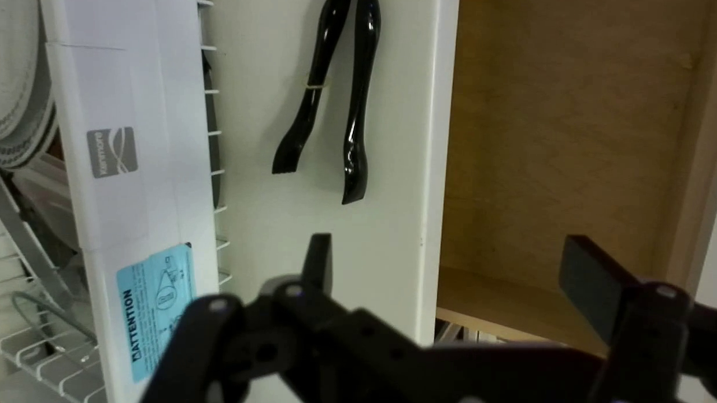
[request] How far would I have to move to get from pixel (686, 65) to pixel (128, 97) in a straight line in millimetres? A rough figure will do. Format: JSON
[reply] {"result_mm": 427}
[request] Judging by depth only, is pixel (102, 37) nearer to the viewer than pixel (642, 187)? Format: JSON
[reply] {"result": true}
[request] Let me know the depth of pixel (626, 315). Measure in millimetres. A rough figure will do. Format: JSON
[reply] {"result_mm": 97}
